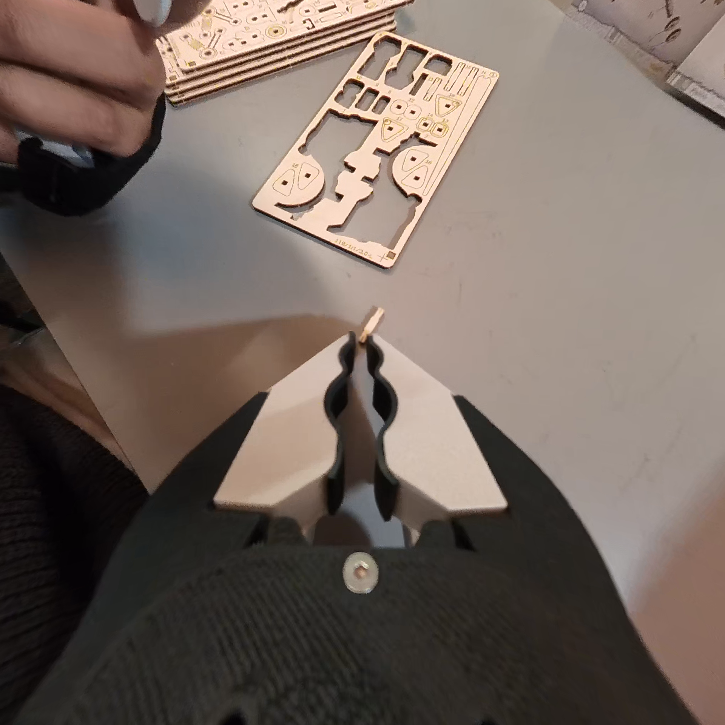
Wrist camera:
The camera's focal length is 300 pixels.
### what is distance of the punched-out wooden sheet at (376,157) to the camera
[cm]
18.5 cm

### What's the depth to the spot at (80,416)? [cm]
22.3 cm

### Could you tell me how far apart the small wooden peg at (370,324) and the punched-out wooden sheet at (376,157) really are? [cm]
11.0 cm

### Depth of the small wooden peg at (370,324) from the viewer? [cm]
15.5 cm

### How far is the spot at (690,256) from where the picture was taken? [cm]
16.8 cm

